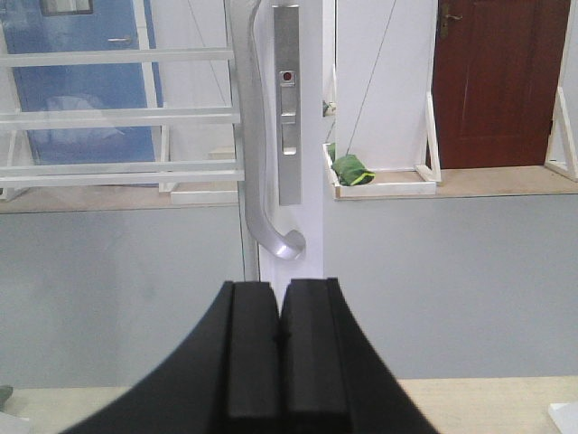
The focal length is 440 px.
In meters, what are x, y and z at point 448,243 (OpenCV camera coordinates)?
(0.821, 0.219, 2.166)

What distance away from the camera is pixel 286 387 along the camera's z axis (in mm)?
77

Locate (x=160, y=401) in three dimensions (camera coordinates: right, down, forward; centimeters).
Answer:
(-1.8, 3.2, 7.0)

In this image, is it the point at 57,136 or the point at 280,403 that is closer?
the point at 280,403

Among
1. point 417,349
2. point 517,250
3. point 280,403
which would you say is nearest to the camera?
point 280,403

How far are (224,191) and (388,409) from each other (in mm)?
488

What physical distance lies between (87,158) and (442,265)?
1.756 m

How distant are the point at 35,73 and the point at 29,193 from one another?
0.152 meters

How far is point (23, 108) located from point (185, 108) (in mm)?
182

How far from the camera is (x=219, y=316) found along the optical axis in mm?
98

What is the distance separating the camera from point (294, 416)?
72mm

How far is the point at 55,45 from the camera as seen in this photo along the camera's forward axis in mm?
493

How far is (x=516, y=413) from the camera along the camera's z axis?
1.175 m

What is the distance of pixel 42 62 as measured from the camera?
1.621ft

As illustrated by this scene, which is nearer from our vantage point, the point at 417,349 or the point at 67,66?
the point at 67,66

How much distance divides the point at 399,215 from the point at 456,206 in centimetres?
37.4

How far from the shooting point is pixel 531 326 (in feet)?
5.133

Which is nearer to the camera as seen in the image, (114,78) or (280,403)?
(280,403)

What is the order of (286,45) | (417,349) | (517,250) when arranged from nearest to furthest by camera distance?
(286,45), (417,349), (517,250)

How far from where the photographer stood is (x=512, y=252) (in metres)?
2.063

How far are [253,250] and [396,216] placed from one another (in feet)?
6.656

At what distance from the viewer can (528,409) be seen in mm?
1191

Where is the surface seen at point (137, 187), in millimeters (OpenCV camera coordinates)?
(-175, -13, 558)
